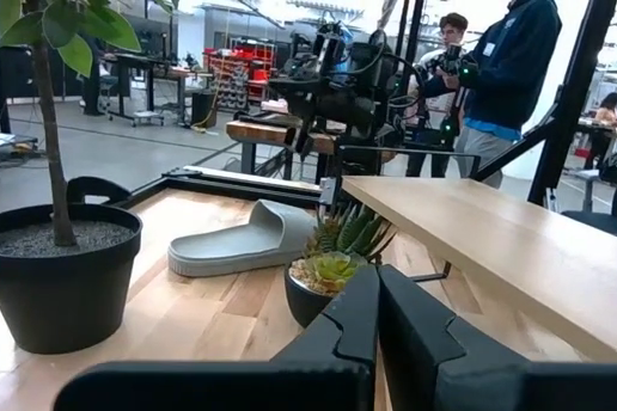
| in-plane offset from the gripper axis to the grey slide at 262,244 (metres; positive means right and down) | [-0.127, 0.154] |
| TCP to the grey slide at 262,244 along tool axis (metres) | 0.379 |
